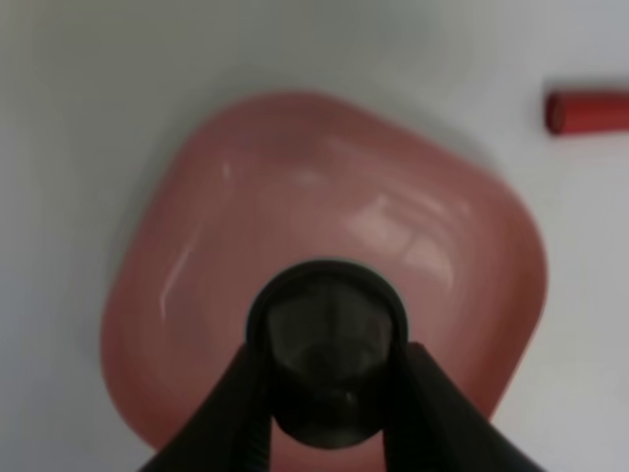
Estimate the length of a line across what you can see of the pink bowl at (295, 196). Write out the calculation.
Actual size ≈ 14.9 cm
Edges: (117, 281), (538, 239)
Size in the image = √((538 − 117)² + (281 − 239)²) = 423 px
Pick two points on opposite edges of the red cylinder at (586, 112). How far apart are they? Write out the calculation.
Actual size ≈ 1.7 cm
Edges: (586, 87), (586, 134)
Size in the image = 134 − 87 = 47 px
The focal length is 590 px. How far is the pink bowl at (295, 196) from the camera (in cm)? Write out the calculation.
Depth = focal length × actual size ÷ size in the image = 590 × 14.9 ÷ 423 = 20.8 cm
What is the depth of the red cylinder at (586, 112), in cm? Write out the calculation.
Depth = focal length × actual size ÷ size in the image = 590 × 1.7 ÷ 47 = 21.3 cm
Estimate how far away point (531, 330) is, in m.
0.215
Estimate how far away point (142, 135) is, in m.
0.202
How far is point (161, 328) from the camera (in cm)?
20.8
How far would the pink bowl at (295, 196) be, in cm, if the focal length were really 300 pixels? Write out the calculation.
Depth = focal length × actual size ÷ size in the image = 300 × 14.9 ÷ 423 = 10.6 cm
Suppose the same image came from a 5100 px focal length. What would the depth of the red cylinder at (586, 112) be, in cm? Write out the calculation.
Depth = focal length × actual size ÷ size in the image = 5100 × 1.7 ÷ 47 = 184.5 cm
